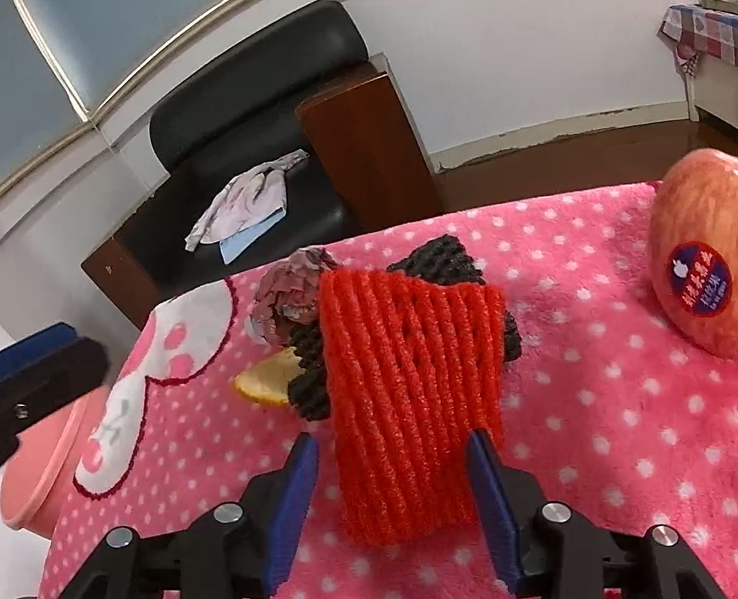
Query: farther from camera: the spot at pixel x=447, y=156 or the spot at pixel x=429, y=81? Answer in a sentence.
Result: The spot at pixel x=447, y=156 is further away.
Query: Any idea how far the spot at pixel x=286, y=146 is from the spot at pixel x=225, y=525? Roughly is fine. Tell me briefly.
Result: Close to 1171 millimetres.
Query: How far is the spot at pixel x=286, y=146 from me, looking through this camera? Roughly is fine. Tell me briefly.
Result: Estimated at 1094 millimetres.
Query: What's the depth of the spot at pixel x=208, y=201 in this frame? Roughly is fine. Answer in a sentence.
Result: The spot at pixel x=208, y=201 sits about 1170 millimetres away.
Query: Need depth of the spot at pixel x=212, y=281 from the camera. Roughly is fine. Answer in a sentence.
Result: It's 801 millimetres away.
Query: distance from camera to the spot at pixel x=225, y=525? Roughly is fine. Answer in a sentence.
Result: It's roughly 69 millimetres from the lens.
